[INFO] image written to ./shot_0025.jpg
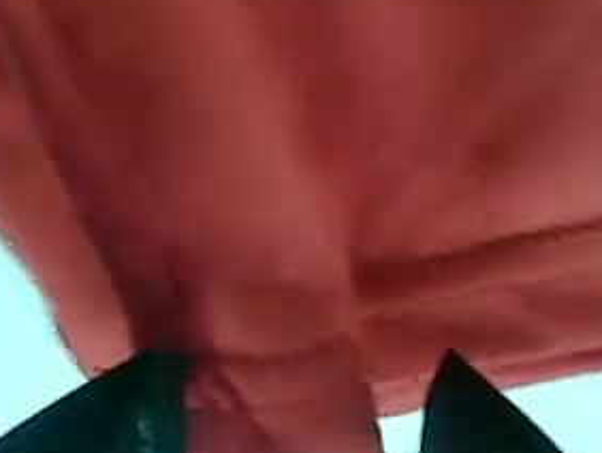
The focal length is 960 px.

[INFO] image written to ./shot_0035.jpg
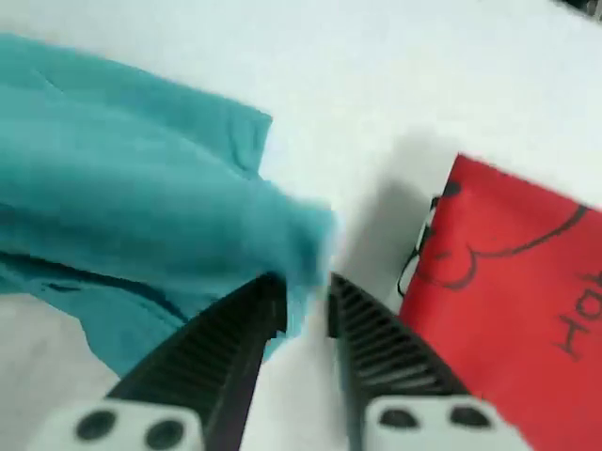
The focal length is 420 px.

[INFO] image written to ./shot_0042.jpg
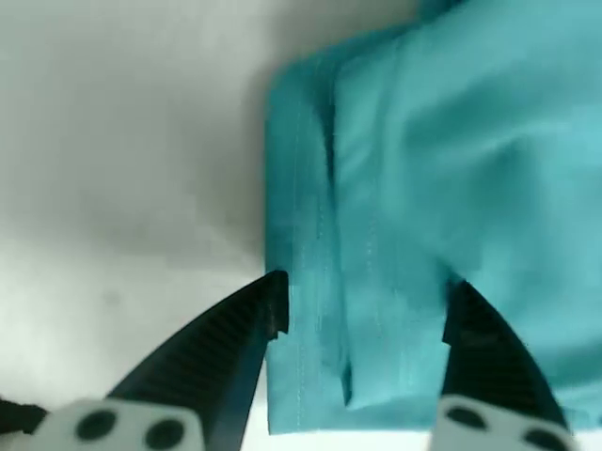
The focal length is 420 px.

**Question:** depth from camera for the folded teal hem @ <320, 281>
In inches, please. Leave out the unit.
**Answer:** 5.0

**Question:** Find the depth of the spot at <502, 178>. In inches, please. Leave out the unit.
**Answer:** 4.6

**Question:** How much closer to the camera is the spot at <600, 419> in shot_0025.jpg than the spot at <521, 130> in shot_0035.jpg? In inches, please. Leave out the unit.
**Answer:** 2.3

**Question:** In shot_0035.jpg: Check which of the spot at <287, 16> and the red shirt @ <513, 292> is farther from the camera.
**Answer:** spot at <287, 16>

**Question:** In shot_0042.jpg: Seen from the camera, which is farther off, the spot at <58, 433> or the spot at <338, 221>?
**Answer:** spot at <338, 221>

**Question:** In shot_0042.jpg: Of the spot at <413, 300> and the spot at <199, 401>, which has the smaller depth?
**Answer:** spot at <199, 401>

